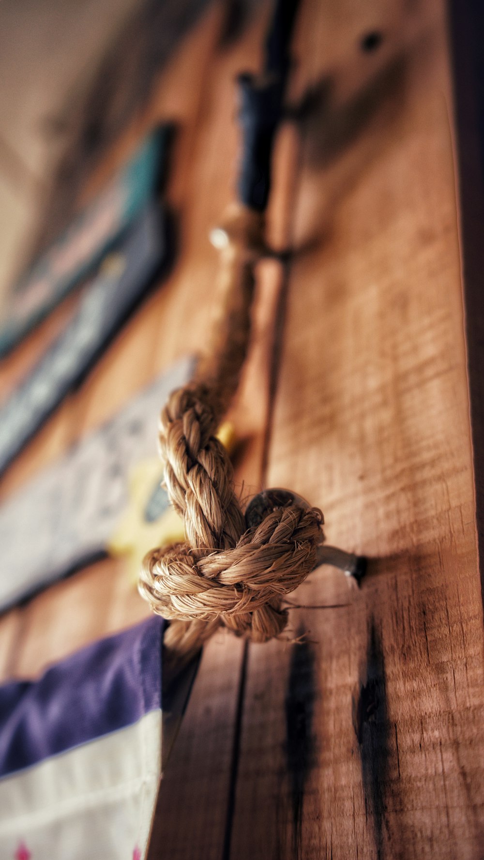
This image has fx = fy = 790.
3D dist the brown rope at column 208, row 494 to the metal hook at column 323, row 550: 5.4 centimeters.
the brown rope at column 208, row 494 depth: 28.2 centimeters.
